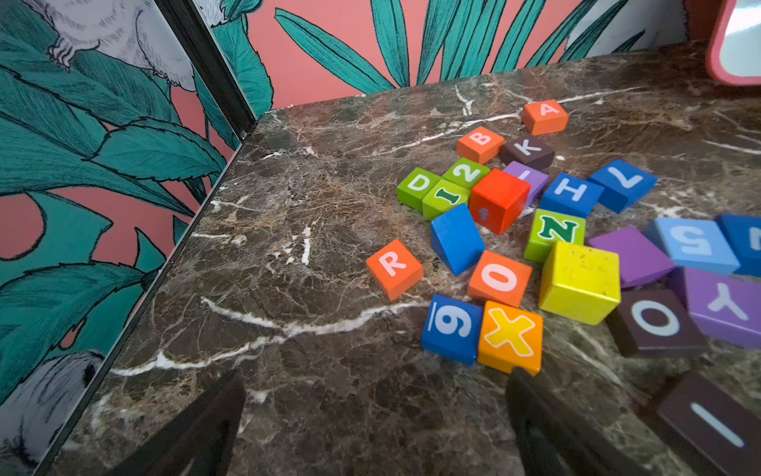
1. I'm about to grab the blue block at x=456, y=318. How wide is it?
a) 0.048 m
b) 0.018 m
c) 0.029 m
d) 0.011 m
c) 0.029 m
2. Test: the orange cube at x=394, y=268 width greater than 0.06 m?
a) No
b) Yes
a) No
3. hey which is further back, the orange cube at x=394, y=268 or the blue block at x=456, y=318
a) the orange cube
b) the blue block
a) the orange cube
